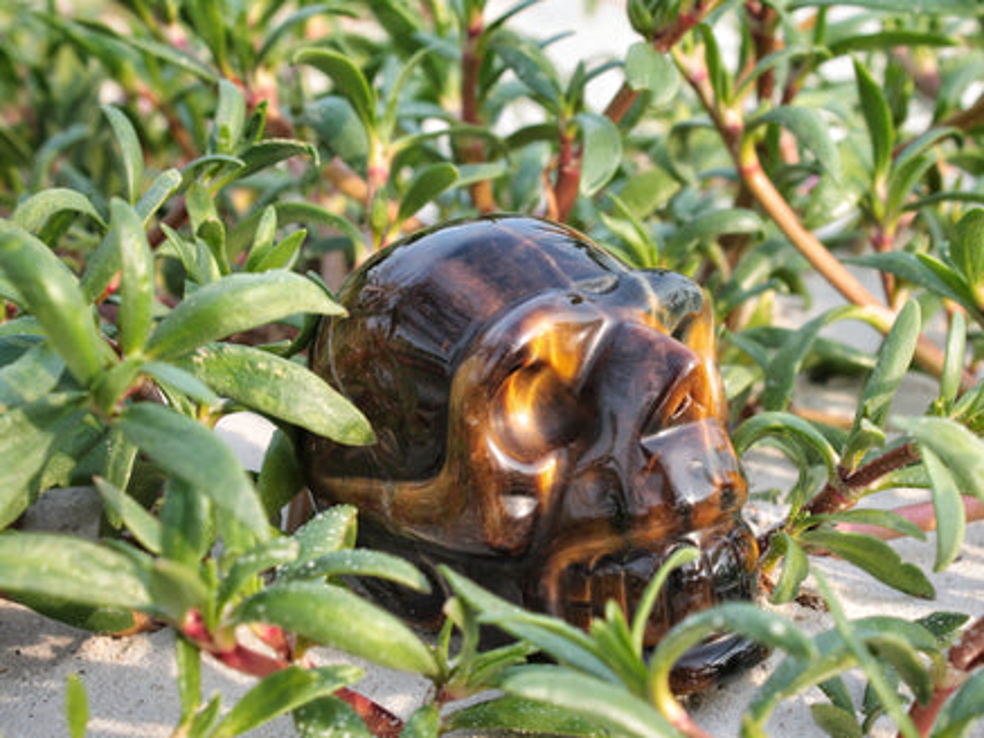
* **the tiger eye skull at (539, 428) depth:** 21.6 cm
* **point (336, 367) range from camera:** 22.5 cm
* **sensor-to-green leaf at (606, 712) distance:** 17.4 cm
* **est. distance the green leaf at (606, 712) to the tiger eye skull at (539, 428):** 5.2 cm
